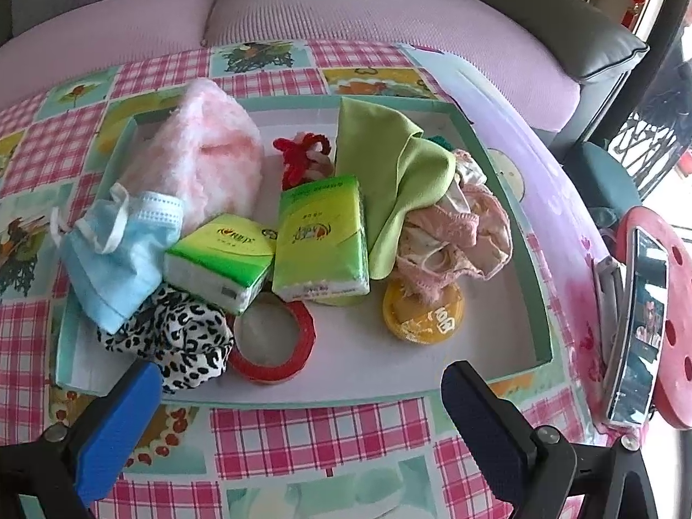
Question: how wide is the tissue pack at pixel (321, 260), more than 0.1 m?
Answer: no

Question: Which sits further from the lens, the pink cloth at pixel (315, 4) or the green cloth at pixel (401, 168)?
Answer: pink cloth

